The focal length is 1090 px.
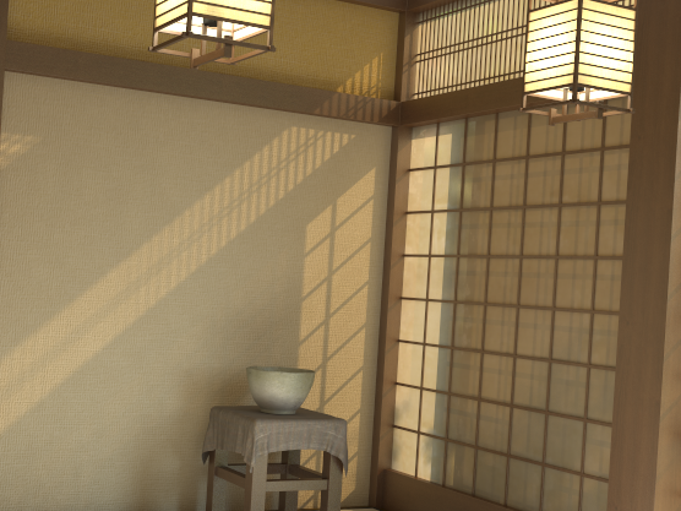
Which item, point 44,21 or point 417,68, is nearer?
point 44,21

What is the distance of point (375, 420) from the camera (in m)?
6.38

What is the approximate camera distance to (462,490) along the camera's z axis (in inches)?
229

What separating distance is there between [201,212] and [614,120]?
2.15 meters

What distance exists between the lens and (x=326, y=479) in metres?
5.49

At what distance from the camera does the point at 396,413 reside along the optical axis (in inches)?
251

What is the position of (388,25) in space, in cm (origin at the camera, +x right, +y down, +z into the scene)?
(28, -135, 644)

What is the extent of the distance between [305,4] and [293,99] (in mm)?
565

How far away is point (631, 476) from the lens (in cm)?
471

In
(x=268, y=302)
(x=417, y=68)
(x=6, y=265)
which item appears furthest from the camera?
(x=417, y=68)

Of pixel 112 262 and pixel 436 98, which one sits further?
pixel 436 98

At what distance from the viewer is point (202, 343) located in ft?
19.1

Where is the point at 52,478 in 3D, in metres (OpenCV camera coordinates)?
(-1.46, 1.13, 5.39)

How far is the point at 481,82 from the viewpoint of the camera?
5917 millimetres

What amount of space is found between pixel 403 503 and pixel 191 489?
1.22 m

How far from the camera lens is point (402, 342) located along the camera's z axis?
636 cm

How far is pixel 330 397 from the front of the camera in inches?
246

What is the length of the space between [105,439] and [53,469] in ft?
1.02

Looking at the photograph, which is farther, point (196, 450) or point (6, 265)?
point (196, 450)

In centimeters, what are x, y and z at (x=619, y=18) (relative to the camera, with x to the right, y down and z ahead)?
(78, -67, 316)

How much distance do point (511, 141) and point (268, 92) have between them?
1327 mm

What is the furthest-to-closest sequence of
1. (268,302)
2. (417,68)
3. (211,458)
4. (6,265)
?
(417,68), (268,302), (211,458), (6,265)

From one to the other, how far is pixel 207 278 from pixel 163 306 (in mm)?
297
